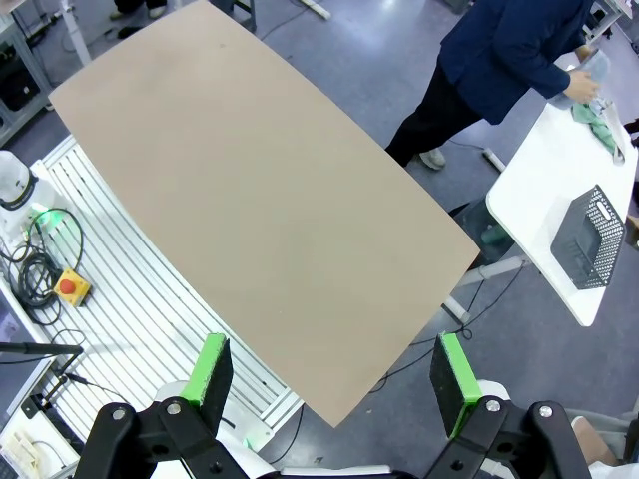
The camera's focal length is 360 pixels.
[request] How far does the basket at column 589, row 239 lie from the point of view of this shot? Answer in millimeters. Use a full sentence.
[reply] Seen from the camera, the basket at column 589, row 239 lies at a depth of 1056mm.
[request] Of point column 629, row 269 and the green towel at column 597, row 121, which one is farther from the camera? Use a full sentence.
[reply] In terms of distance to the camera, between the green towel at column 597, row 121 and point column 629, row 269 the larger belongs to point column 629, row 269.
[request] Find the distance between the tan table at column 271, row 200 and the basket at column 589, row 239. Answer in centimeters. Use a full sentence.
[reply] The tan table at column 271, row 200 and the basket at column 589, row 239 are 111.1cm apart.
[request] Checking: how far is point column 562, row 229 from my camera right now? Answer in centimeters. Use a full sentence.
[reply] In camera coordinates, point column 562, row 229 has a depth of 98.8cm.
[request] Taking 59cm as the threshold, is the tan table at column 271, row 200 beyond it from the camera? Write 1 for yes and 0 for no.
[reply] 1
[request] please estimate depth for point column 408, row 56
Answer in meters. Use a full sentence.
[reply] From the lens, point column 408, row 56 is about 2.279m away.
